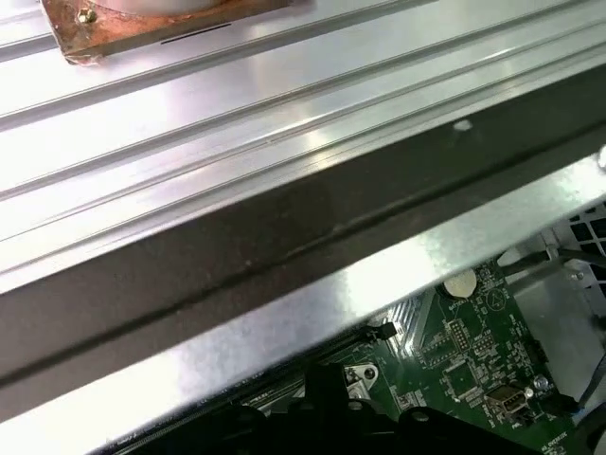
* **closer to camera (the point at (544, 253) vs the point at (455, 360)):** the point at (455, 360)
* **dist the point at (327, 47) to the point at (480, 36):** 0.11 m
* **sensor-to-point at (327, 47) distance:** 0.24 m
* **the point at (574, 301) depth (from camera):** 0.24 m
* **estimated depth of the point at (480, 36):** 0.26 m
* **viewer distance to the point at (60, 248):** 0.19 m
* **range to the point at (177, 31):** 0.22 m
